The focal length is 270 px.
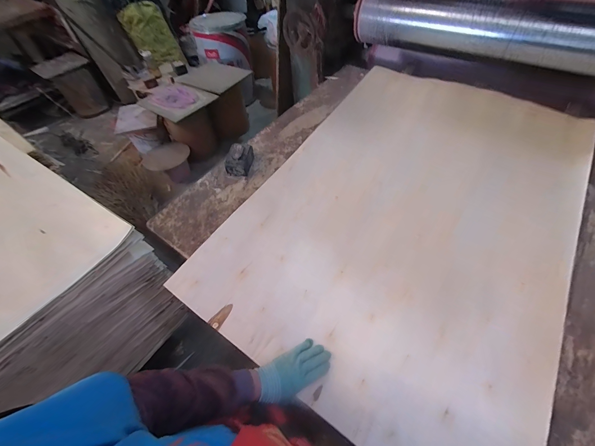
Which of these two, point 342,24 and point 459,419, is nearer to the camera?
point 459,419

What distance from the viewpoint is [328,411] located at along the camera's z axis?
0.54 m

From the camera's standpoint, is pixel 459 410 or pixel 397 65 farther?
pixel 397 65

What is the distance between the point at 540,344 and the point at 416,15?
121.3 centimetres

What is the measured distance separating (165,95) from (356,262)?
6.312 ft

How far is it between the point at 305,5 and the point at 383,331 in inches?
50.31

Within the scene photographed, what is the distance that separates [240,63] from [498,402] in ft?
9.12

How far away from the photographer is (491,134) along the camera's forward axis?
37.26 inches

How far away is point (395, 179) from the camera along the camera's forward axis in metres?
0.90

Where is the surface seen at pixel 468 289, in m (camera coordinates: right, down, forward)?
(0.425, 0.165, 0.674)

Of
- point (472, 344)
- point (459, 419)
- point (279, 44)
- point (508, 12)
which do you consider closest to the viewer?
point (459, 419)

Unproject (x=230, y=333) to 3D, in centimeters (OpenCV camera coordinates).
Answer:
(-15.6, 25.8, 63.0)

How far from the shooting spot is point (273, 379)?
54.4cm

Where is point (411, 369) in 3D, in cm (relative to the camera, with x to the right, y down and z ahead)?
(24.6, 31.6, 58.4)

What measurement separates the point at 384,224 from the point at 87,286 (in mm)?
874

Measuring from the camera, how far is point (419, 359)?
59.4 cm

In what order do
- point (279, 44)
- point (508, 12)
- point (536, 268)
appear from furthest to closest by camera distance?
point (279, 44)
point (508, 12)
point (536, 268)

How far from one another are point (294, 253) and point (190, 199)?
41.2 cm

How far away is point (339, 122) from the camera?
107.1cm

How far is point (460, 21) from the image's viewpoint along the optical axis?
1032 millimetres

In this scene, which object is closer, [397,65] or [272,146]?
[272,146]

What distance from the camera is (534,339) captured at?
589mm

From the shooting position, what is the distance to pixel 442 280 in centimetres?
69.2
